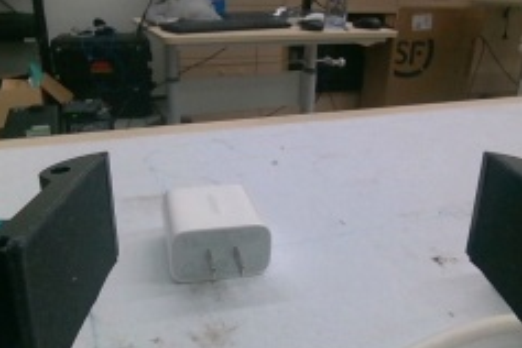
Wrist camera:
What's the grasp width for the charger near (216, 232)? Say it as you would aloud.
Two inches.

